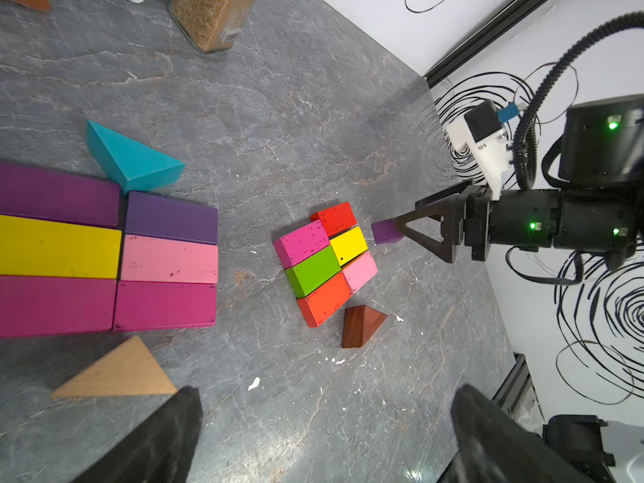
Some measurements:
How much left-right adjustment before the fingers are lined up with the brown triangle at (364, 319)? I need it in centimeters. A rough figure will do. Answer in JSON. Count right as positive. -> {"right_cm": 4}
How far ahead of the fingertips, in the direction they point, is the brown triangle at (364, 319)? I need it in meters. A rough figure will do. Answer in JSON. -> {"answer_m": 0.16}
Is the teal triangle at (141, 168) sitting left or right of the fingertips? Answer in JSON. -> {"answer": "left"}
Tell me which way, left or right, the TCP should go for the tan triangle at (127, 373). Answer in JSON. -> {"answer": "left"}
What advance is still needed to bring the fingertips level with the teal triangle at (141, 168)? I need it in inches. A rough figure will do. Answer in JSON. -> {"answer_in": 5}
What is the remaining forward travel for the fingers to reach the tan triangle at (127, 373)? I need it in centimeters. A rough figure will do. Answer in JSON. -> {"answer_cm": 4}
